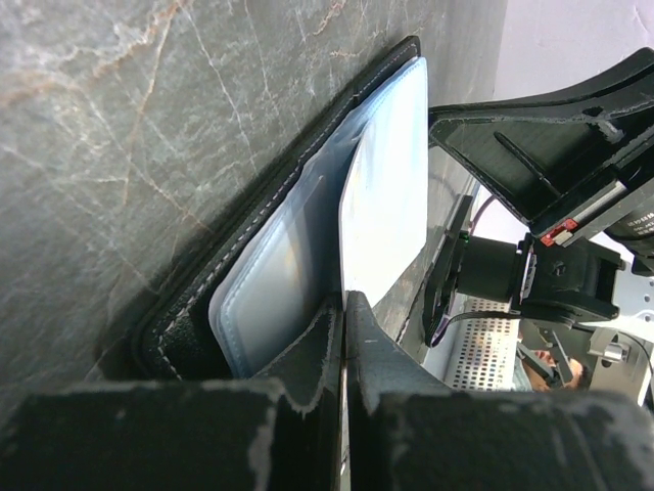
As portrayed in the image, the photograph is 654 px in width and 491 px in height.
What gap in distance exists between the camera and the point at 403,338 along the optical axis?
32.7 cm

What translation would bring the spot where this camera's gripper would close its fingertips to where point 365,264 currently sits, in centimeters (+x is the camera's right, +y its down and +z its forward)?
(0.9, -1.2, 1.7)

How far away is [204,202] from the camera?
88 mm

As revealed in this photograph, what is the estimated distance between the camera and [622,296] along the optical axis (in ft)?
1.264

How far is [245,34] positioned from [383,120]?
7.5 cm

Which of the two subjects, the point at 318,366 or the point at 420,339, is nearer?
the point at 318,366

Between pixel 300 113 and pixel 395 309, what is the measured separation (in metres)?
0.187

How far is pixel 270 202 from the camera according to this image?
0.105 m

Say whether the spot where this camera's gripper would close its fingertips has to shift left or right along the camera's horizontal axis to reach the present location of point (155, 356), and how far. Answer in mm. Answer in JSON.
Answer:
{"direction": "left", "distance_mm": 36}

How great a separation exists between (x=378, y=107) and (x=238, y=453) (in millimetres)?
133

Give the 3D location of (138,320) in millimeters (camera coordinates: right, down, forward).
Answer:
(-32, 13, 78)

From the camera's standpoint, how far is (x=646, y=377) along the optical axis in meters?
0.925

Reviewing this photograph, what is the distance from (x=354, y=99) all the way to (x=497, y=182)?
132 millimetres

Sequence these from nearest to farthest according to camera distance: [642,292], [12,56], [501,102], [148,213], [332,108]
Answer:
[12,56], [148,213], [332,108], [501,102], [642,292]

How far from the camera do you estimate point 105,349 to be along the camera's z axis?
0.238 ft

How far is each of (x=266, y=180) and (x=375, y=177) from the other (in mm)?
64

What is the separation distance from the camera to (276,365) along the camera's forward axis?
0.087 meters

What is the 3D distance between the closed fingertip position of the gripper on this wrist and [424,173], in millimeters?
79

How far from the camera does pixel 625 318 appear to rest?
384 millimetres

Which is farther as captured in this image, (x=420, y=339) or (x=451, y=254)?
(x=451, y=254)

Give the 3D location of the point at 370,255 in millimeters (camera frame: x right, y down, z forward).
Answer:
(17, 4, 170)

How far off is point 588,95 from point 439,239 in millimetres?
202

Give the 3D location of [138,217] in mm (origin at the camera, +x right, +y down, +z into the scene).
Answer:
(-30, -5, 73)

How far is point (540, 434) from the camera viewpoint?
0.031 meters

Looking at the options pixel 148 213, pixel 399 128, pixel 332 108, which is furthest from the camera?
pixel 399 128

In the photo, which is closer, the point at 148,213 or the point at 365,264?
the point at 148,213

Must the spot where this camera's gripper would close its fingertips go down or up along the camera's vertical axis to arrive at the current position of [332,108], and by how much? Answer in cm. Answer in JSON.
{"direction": "up", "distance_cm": 5.9}
